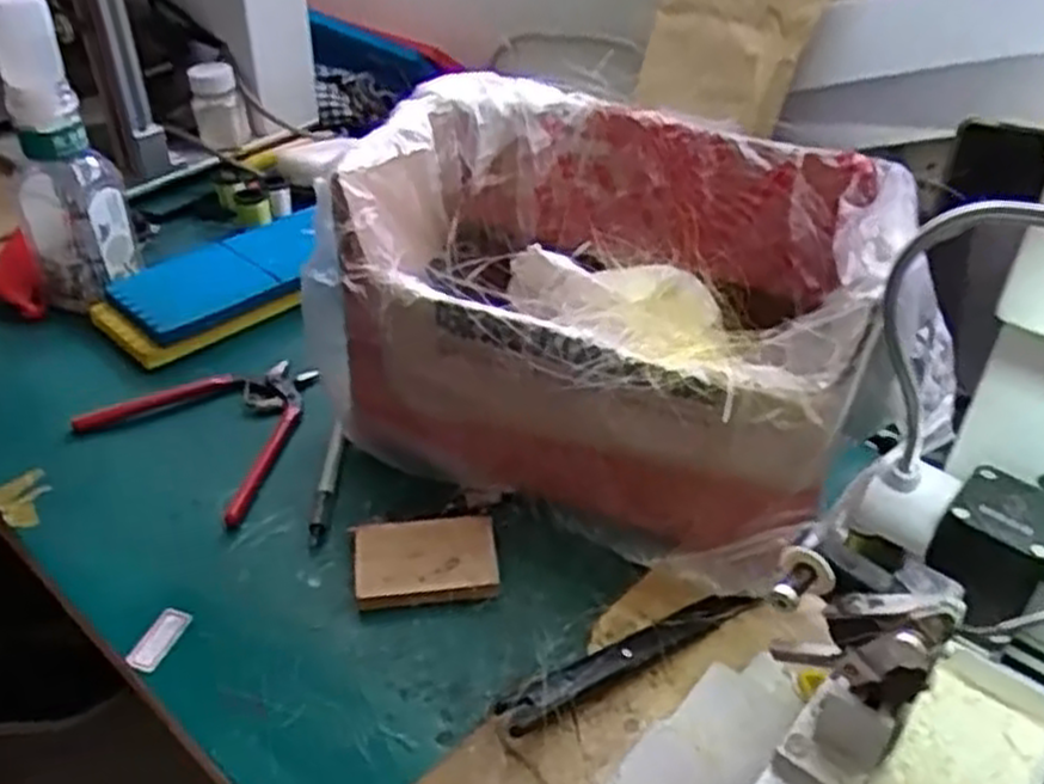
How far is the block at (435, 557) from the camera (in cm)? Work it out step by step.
Opposite edges: (353, 570), (497, 556)
Physical size across the line of sight ~ 7.6 cm
Size in pixels = sqrt((497 - 353)**2 + (570 - 556)**2) = 145 px
Focal length ~ 920 px
Distance = focal length * physical size / size in pixels = 920 * 7.6 / 145 = 48.2 cm
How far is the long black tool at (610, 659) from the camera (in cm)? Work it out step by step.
Opposite edges: (503, 728), (744, 596)
Physical size across the line of sight ~ 13.1 cm
Size in pixels = sqrt((744 - 503)**2 + (728 - 596)**2) = 275 px
Distance = focal length * physical size / size in pixels = 920 * 13.1 / 275 = 43.8 cm
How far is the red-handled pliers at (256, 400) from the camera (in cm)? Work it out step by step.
Opposite edges: (71, 419), (241, 524)
Physical size across the line of sight ~ 12.3 cm
Size in pixels = sqrt((241 - 71)**2 + (524 - 419)**2) = 200 px
Distance = focal length * physical size / size in pixels = 920 * 12.3 / 200 = 56.6 cm
